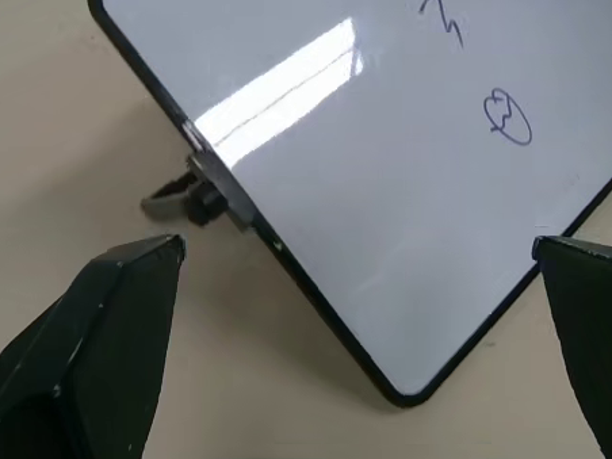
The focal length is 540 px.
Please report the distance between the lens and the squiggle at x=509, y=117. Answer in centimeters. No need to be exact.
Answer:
Approximately 24 cm.
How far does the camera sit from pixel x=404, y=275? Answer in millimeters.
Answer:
211 mm.
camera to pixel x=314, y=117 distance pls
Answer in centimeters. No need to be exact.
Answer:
Close to 21 cm.
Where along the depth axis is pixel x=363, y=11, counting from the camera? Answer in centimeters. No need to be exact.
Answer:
22 cm.
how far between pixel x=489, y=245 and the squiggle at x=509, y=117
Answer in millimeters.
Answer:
62 mm or so.
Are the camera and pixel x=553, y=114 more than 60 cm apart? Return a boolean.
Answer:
False
